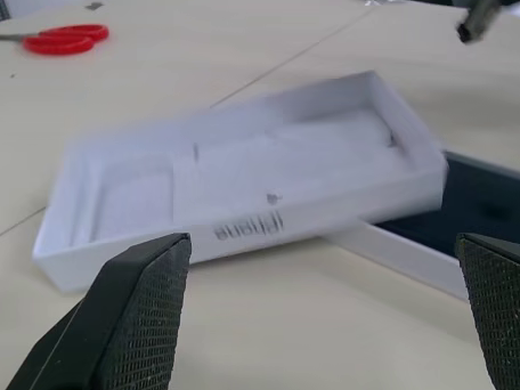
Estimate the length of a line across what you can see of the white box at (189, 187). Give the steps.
Real size ≈ 20.1 cm
Edge pixels: (44, 221), (429, 133)
Apparent size = sqrt((429 - 44)^2 + (221 - 133)^2) = 395 px
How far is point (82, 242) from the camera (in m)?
0.23
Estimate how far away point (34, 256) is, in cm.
19.9
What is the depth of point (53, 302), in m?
0.21
